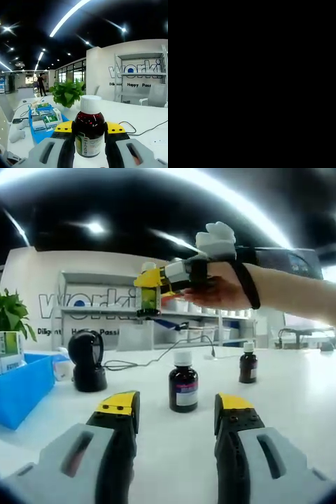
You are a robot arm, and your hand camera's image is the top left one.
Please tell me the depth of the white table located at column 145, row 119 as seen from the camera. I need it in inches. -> 14.3 in
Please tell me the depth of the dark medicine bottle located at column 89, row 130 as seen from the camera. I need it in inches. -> 3.0 in
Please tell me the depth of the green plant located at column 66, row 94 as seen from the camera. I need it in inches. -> 22.4 in
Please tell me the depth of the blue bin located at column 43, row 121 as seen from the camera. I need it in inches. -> 12.5 in
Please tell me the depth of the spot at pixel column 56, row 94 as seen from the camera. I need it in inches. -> 22.4 in
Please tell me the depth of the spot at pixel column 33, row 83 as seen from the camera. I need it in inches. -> 204.1 in
